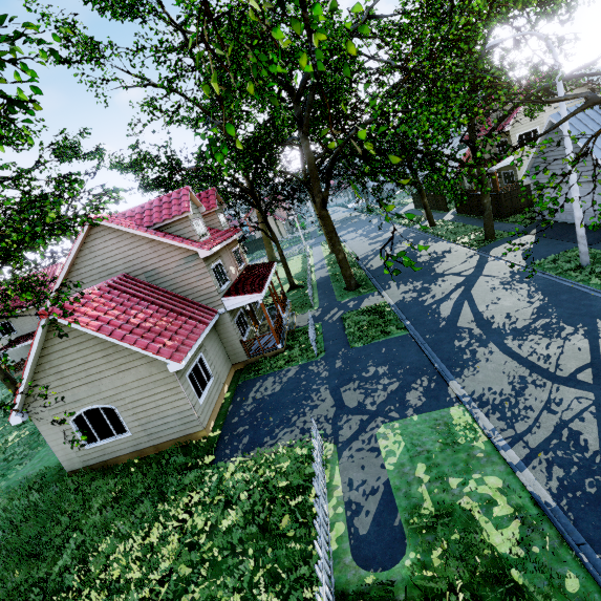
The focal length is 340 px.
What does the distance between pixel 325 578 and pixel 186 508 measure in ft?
16.6

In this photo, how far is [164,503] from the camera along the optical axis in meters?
10.5

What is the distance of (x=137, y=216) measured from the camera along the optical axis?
16260mm

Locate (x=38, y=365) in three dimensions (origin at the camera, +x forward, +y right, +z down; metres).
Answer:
(12.29, -9.48, 2.33)

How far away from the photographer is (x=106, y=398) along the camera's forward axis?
1265 cm

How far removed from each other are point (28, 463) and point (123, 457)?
6982mm

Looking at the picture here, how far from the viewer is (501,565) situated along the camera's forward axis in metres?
6.34

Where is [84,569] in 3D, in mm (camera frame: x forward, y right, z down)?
(9292, -5761, 7133)

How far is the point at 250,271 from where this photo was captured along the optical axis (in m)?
21.9

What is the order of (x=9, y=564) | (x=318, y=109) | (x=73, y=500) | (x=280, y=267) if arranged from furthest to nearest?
(x=280, y=267) > (x=318, y=109) > (x=73, y=500) > (x=9, y=564)

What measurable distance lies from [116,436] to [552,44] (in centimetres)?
2246

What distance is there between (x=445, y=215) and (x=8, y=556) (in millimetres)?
38533

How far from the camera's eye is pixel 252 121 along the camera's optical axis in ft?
108

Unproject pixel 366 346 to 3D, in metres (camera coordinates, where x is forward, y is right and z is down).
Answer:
(15.44, 3.02, 2.08)

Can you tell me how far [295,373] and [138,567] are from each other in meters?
8.29

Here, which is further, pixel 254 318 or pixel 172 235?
pixel 254 318

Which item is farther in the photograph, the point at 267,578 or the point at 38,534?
the point at 38,534

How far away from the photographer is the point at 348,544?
7657 millimetres

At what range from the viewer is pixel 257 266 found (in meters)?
23.0

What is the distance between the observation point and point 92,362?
40.1 feet

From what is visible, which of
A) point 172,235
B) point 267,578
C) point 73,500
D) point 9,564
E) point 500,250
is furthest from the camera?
point 500,250

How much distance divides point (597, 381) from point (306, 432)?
334 inches

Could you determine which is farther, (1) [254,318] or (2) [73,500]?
(1) [254,318]
